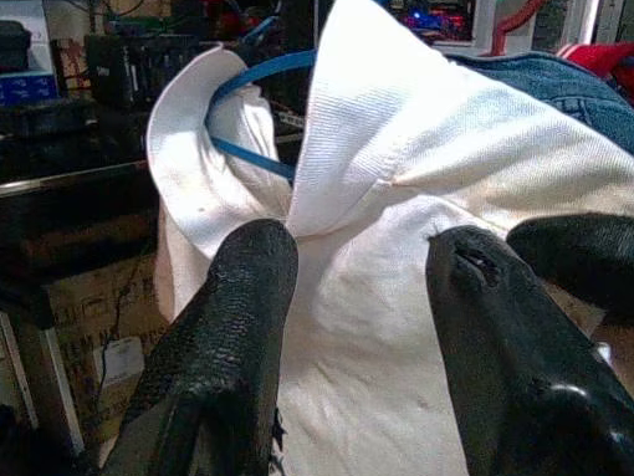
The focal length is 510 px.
please estimate depth for point [132, 107]
A rough figure will do. Use a full sentence.
Answer:
From the lens, point [132, 107] is about 85 centimetres away.
Find the distance between point [29, 262] and the camera. A rough figure will do. Use a full sentence.
Answer:
Point [29, 262] has a depth from the camera of 91 centimetres.
I want to know how far point [449, 274] is from the camera. A rough figure will do. Use a full sentence.
Answer:
The z-distance from the camera to point [449, 274] is 9 centimetres.
